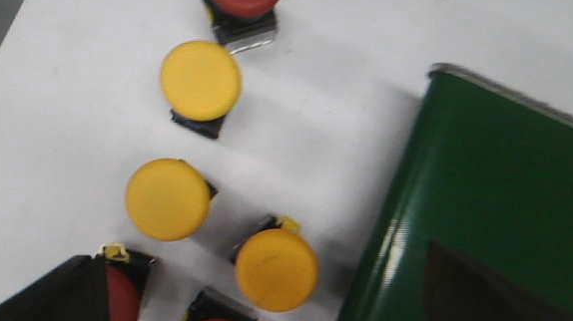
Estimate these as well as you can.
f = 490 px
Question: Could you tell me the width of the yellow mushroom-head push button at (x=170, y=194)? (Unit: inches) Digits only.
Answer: 1.5

